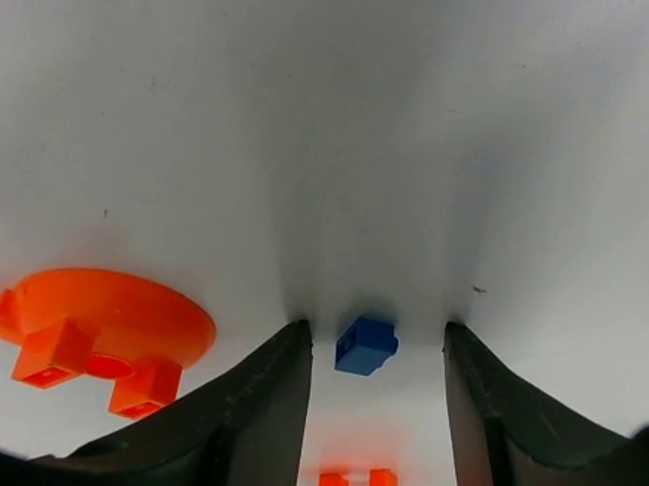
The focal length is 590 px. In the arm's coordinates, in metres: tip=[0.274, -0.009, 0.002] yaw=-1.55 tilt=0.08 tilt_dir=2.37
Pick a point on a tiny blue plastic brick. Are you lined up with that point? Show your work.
Tiny blue plastic brick: pixel (369, 343)
Spot straight below the gripper: (376, 336)
Offset right in the image ≈ -0.001 m
Offset up in the image ≈ 0.006 m
Image right, in the arm's axes = (cos(yaw), sin(yaw)) = (cos(-1.55), sin(-1.55)) = (0.021, -1.000)
Image up, in the arm's axes = (-sin(yaw), cos(yaw)) = (1.000, 0.021)
Move = offset right * image right + offset up * image up = -0.001 * (0.021, -1.000) + 0.006 * (1.000, 0.021) = (0.006, 0.001) m
Goal = tip + move = (0.274, -0.009) + (0.006, 0.001) = (0.280, -0.008) m
Distance to move = sqrt(0.006^2 + 0.001^2) = 0.006 m
Lined up (within 0.02 m)? 0.006 < 0.02, so yes
